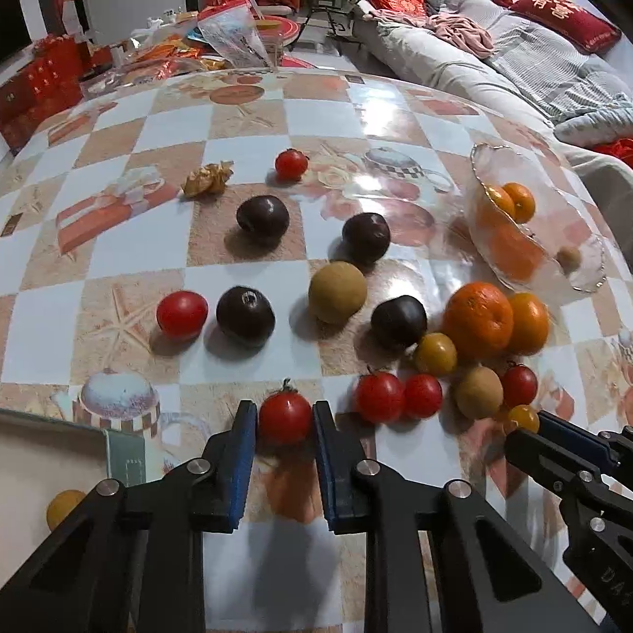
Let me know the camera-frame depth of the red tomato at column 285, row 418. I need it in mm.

roughly 111 mm

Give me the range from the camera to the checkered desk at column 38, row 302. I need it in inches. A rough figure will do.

roughly 6 in

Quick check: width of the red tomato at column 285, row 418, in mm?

roughly 24 mm

